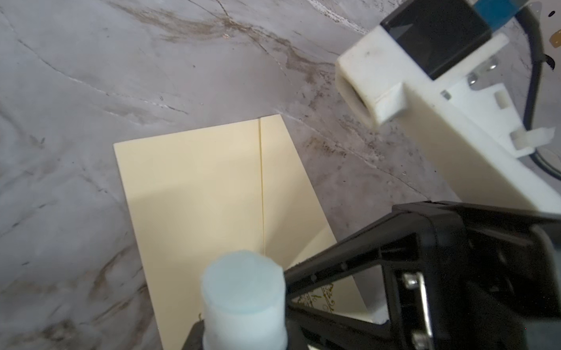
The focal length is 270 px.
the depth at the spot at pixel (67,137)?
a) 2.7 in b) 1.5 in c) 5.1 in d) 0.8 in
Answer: c
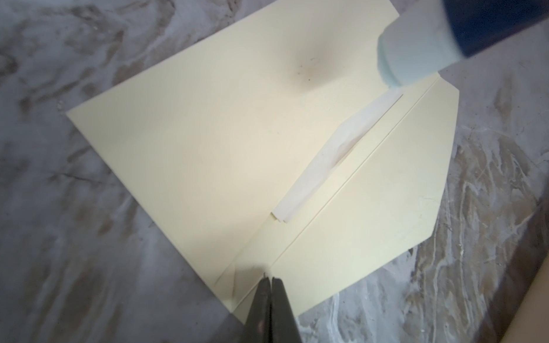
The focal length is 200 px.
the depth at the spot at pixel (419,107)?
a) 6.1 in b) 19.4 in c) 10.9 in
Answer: a
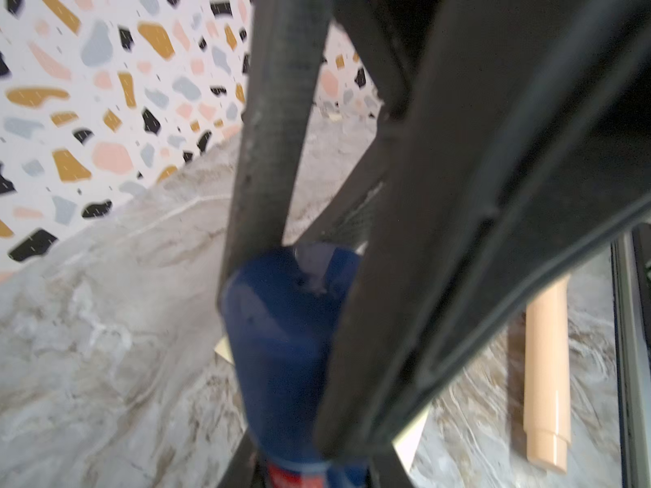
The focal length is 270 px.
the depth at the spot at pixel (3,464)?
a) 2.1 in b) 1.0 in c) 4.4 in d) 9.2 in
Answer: d
